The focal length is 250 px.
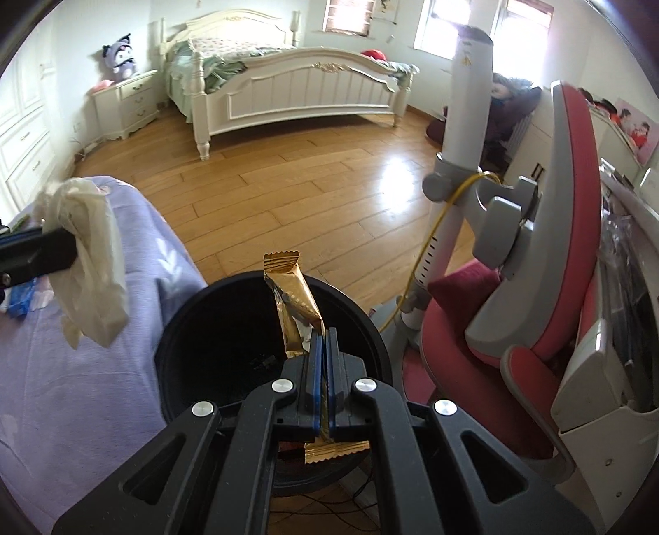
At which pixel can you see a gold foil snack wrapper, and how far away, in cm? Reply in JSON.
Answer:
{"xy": [293, 301], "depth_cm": 12.3}

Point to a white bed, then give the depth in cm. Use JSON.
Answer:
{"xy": [297, 91], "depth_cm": 136.1}

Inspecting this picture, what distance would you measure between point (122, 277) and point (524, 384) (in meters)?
0.38

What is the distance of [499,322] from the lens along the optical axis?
254 millimetres

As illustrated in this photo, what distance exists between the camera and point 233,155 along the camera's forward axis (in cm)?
137.8

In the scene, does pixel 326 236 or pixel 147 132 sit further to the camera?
pixel 147 132

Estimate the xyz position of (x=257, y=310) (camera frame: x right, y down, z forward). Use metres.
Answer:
(-0.096, 0.052, 0.356)

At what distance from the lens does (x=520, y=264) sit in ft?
0.78

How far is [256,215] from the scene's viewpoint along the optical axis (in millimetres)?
1043

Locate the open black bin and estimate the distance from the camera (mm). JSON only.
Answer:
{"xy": [231, 329], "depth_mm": 352}

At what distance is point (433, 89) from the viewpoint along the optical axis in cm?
226.2

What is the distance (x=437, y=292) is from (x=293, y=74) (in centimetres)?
161.3

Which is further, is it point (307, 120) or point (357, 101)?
point (307, 120)

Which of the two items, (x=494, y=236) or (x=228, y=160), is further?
(x=228, y=160)

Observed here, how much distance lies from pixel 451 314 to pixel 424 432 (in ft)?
1.15

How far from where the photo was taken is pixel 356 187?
128.3 centimetres

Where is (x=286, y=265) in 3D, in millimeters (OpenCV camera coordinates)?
(-20, -5, 135)

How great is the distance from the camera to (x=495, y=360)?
0.829ft

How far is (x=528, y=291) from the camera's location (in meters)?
0.20

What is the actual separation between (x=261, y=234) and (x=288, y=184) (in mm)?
384
